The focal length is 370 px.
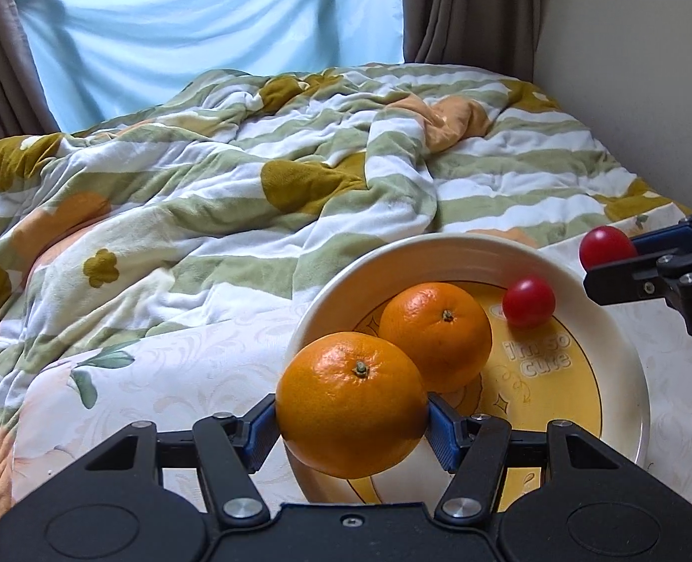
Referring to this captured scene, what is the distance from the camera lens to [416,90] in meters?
0.847

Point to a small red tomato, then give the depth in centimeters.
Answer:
(529, 301), 19.4 centimeters

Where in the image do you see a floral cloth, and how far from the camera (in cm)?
[178, 367], 21.5 cm

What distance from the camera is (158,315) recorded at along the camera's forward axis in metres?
0.467

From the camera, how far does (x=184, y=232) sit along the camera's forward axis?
54.4 cm

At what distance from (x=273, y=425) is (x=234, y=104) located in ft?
2.875

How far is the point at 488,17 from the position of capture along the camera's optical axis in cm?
94.4

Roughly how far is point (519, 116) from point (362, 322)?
0.776m

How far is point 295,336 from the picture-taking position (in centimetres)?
18.2

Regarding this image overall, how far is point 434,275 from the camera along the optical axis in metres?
0.228

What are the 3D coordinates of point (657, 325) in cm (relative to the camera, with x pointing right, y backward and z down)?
(23.5, -20.5, 2.7)

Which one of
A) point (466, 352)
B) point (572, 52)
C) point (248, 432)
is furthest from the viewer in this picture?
point (572, 52)

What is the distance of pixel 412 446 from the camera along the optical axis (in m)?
0.115

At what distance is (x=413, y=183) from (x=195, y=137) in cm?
46.0

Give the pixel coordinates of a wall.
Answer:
[651, 69]

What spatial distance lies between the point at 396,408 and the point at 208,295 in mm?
417

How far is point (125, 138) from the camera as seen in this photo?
0.624m

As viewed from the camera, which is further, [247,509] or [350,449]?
[350,449]

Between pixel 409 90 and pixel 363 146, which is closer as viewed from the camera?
pixel 363 146

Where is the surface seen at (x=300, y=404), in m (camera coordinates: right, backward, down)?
(-0.015, -0.113, 0.039)
